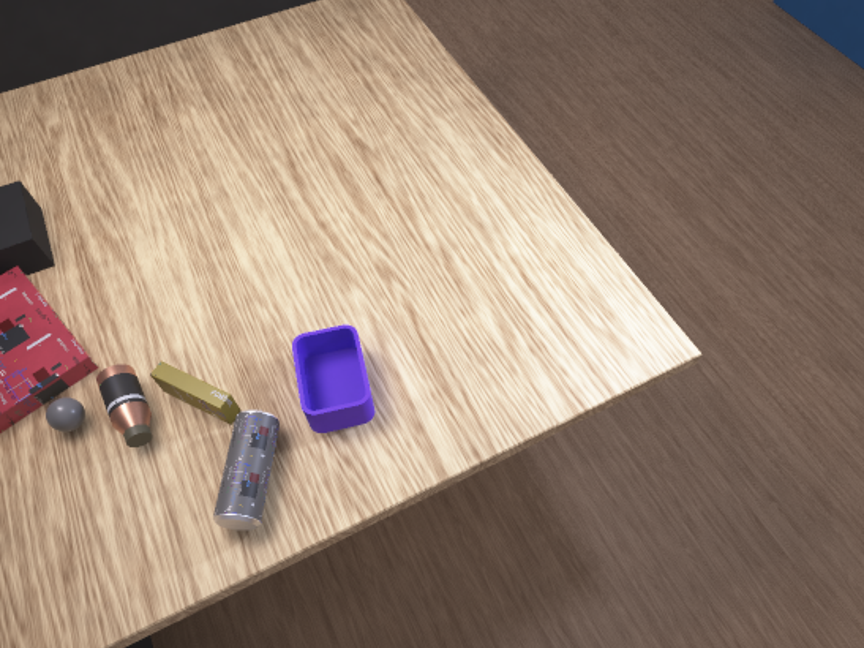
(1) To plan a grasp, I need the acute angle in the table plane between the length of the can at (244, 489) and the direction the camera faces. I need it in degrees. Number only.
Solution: 5
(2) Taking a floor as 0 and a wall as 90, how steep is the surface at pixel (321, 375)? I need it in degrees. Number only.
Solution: 0
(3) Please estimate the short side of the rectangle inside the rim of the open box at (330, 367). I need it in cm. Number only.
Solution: 7.4
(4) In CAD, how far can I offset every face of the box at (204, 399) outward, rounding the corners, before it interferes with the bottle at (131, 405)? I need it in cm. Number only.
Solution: 1.9
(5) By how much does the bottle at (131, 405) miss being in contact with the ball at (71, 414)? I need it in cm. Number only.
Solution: 2.5
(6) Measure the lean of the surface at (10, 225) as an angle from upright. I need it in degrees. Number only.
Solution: 90
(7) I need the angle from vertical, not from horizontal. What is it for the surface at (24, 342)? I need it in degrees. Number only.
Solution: 90
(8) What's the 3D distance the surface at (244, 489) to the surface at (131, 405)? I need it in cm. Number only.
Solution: 19.2
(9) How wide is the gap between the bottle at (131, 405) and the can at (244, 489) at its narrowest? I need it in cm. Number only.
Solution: 10.2
